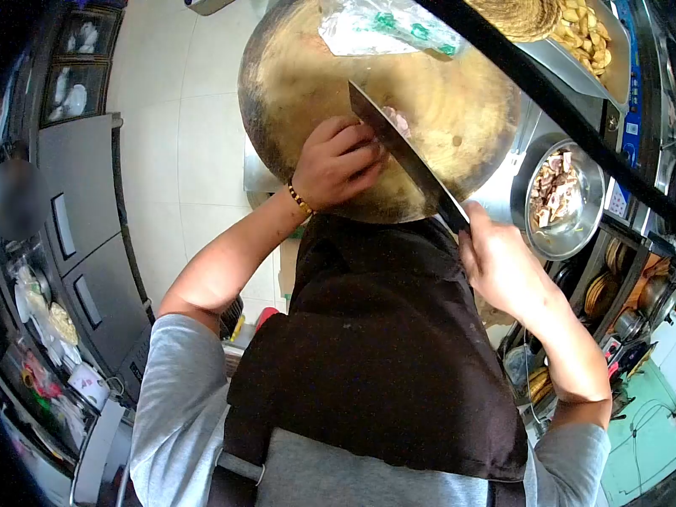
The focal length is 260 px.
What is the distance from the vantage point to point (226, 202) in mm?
1426

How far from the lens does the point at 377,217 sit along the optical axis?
1.249 ft

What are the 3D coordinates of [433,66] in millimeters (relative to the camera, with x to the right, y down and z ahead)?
(123, -260, 271)

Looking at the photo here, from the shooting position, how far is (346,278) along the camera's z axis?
0.998 ft

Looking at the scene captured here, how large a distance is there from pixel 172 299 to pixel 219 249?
8.6cm

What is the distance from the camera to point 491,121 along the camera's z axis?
11.62 inches

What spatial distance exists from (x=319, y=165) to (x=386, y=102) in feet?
0.454

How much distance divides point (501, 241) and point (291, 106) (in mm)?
301

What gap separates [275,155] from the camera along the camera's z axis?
1.102ft

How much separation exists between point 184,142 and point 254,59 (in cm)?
117.2

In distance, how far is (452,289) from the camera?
0.882 feet

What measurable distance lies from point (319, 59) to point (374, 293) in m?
0.308

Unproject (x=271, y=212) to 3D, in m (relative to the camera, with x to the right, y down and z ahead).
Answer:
(-0.082, -0.050, 0.312)

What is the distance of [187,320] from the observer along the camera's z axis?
0.804 ft

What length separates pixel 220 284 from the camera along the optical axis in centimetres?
28.9

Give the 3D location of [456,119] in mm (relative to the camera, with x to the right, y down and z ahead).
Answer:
(163, -191, 304)

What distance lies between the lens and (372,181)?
30.3cm

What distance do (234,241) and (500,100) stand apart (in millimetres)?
420
